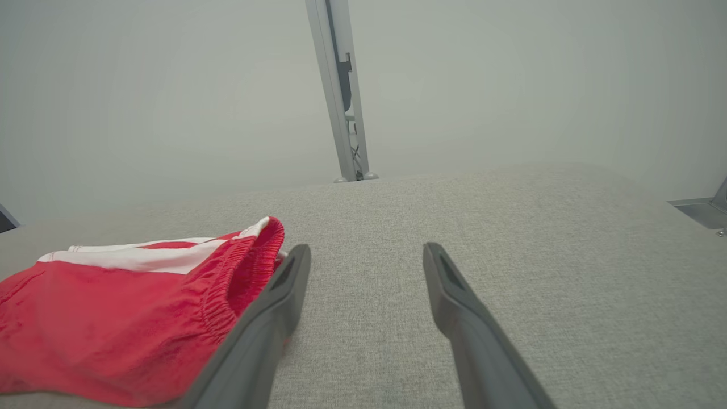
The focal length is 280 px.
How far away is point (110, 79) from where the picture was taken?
0.567m

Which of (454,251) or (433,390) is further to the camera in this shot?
(454,251)

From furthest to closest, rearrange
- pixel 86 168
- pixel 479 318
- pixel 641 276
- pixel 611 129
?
pixel 86 168 > pixel 611 129 > pixel 641 276 > pixel 479 318

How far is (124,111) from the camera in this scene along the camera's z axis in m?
0.606

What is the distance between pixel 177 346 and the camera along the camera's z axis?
16.0cm

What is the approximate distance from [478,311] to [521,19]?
64.7 cm

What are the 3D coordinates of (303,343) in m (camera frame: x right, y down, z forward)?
(-0.041, 0.078, 0.190)

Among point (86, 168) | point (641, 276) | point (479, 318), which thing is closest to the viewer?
point (479, 318)

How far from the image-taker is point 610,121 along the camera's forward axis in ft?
1.956

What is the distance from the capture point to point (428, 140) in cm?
64.7

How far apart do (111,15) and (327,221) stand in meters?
0.622

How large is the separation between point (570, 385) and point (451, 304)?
0.131 m

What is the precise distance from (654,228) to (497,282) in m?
0.177

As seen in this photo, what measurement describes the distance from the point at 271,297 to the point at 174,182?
0.786 metres

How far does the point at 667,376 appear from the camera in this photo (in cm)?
14.6

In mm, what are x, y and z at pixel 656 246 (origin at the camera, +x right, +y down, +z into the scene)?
(251, 15, 229)

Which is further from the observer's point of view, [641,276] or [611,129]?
[611,129]

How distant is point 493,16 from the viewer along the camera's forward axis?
50.3 cm

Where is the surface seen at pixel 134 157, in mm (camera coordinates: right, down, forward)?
(-552, -173, 667)

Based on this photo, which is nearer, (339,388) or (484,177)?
(339,388)

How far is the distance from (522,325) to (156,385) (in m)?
0.228

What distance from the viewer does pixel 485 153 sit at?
0.659 meters

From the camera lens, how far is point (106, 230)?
0.373 m
